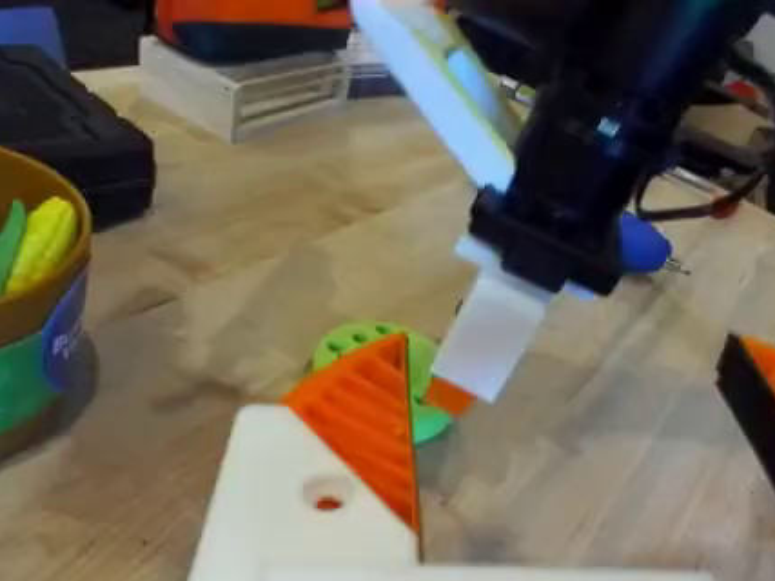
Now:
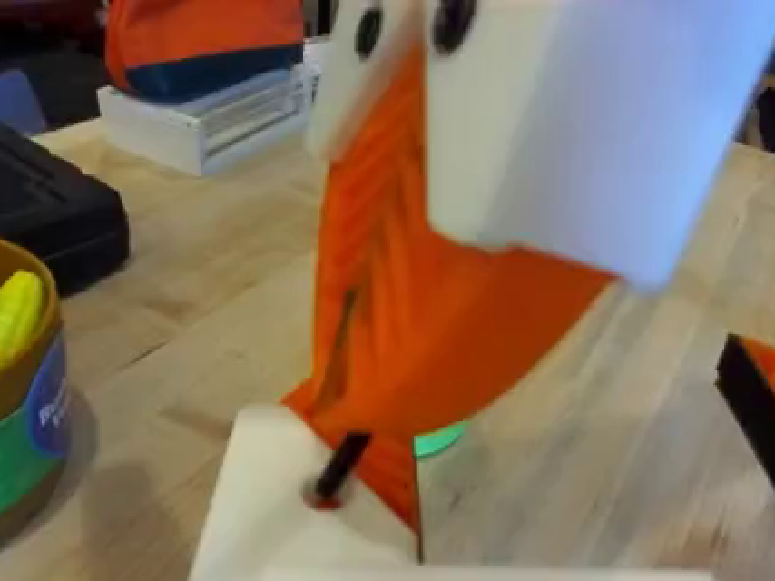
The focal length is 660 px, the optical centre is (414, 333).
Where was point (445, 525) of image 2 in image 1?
[433, 522]
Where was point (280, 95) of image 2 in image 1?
[319, 77]
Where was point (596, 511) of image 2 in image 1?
[581, 532]
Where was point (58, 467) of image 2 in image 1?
[58, 401]
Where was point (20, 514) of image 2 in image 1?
[13, 442]
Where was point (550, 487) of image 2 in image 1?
[539, 502]
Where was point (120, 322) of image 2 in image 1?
[133, 269]
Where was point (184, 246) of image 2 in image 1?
[205, 206]
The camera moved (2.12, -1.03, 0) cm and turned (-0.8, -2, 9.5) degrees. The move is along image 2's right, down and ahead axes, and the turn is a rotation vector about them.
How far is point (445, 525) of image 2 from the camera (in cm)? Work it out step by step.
Match in image 1: (433, 522)
Lens distortion: small
With the camera's turn undone = (433, 522) rotated by (0.8, 2, -9.5) degrees = (486, 505)
Disparity in x = 486 − 445 = 41 px
Pixels from centre = 486 − 414 = 72 px
Depth = (focal length × move right − pixels from centre × move ahead) / disparity = (660 × 2.12 − 72 × 0) / 41 = (1399.2 − 0) / 41 = 1399.2 / 41 = 34.1 cm
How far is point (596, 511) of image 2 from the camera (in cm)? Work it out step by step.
Match in image 1: (581, 532)
Lens distortion: small
With the camera's turn undone = (581, 532) rotated by (0.8, 2, -9.5) degrees = (635, 492)
Disparity in x = 635 − 596 = 39 px
Pixels from centre = 635 − 414 = 221 px
Depth = (focal length × move right − pixels from centre × move ahead) / disparity = (660 × 2.12 − 221 × 0) / 39 = (1399.2 − 0) / 39 = 1399.2 / 39 = 35.9 cm
